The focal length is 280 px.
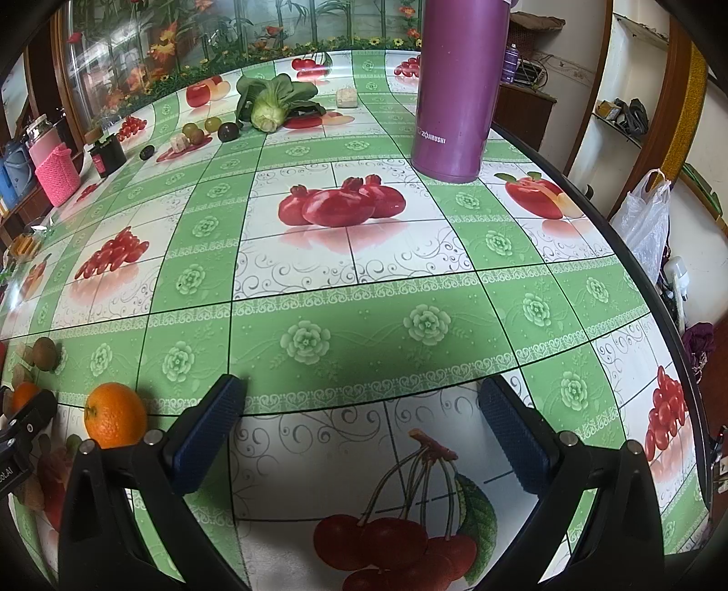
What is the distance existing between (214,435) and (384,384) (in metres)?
0.070

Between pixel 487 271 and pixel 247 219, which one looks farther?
pixel 247 219

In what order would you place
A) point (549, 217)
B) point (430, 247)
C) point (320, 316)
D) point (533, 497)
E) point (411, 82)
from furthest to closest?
1. point (411, 82)
2. point (549, 217)
3. point (430, 247)
4. point (320, 316)
5. point (533, 497)

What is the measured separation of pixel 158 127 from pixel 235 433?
0.563m

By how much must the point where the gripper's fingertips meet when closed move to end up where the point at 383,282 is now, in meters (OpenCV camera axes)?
(0.011, -0.046, 0.016)

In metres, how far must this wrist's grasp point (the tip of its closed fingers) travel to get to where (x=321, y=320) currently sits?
0.033

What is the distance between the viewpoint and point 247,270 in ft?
0.489

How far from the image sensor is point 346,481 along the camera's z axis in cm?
8.8

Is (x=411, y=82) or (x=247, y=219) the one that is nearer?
(x=247, y=219)

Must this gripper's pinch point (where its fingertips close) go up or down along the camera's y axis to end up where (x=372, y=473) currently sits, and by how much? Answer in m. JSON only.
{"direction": "down", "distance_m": 0.028}

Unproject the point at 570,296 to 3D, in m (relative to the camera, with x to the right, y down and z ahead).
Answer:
(0.131, -0.002, 0.140)

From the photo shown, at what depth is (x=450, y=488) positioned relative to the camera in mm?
85

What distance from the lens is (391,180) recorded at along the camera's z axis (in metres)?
0.206

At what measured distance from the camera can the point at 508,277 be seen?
148 mm

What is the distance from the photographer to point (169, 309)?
133 millimetres

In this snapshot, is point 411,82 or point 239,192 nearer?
point 239,192

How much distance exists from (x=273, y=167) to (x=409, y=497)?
0.831 ft

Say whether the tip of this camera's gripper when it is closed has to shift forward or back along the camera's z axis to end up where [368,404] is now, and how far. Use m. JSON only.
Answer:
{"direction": "back", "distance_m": 0.022}

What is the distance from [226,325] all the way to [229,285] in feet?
0.084

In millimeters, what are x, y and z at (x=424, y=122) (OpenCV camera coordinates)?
(49, -137, 181)

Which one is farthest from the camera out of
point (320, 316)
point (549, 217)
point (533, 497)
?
point (549, 217)

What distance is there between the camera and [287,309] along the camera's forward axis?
135 millimetres

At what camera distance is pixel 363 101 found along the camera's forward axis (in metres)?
0.355

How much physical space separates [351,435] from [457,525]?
57mm

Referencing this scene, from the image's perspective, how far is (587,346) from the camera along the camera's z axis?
0.118 m

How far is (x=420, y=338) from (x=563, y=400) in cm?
8.0

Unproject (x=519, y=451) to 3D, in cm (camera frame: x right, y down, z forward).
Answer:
(5.0, 4.8, 6.9)
